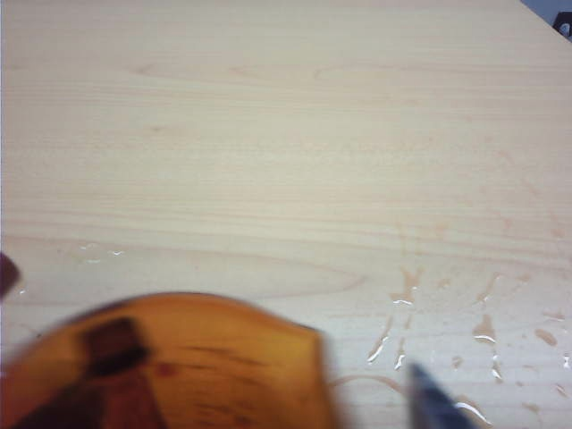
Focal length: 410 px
### Find the depth of the point at [365, 324]. I need it in inches.
Estimated at 5.8 inches.

### Give the pixel coordinates of the table.
[483, 323]

